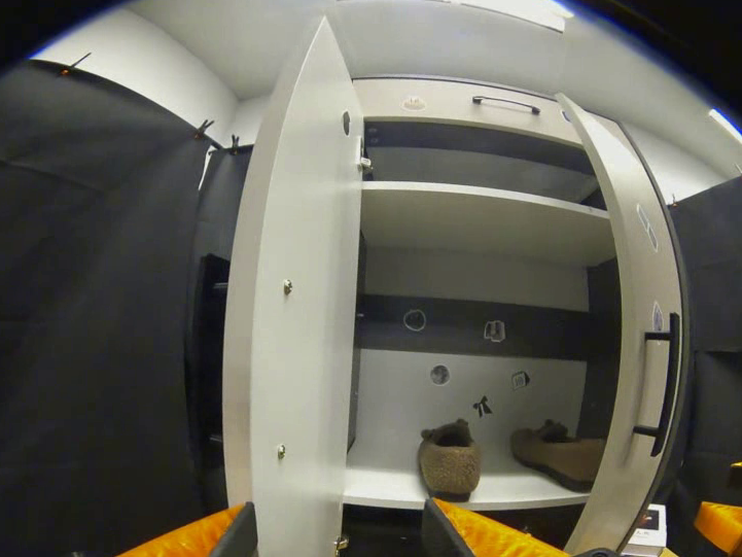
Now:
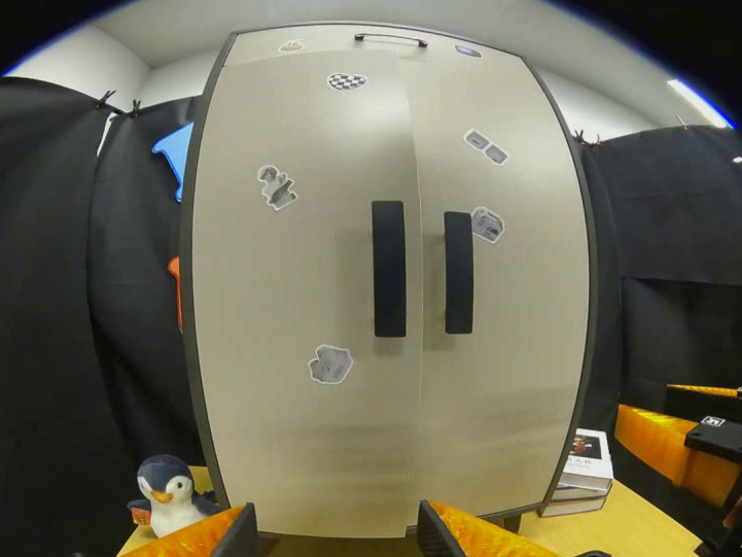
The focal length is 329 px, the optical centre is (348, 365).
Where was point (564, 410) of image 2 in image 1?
[645, 493]
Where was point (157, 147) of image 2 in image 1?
hidden
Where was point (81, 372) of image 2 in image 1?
[166, 409]
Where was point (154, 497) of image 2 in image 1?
hidden
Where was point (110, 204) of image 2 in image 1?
[211, 246]
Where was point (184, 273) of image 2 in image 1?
moved
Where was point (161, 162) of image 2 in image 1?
hidden
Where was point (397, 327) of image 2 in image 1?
moved
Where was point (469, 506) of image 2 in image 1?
out of view
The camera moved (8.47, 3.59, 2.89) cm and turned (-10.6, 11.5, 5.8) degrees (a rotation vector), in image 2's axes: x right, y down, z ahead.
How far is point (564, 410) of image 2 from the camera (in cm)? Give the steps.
In image 1: (645, 493)
Lens distortion: too large to triangulate
Depth ≈ 37.8 cm
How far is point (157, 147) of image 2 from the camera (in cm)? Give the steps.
In image 1: hidden, so can't triangulate
Depth ≈ 75.0 cm
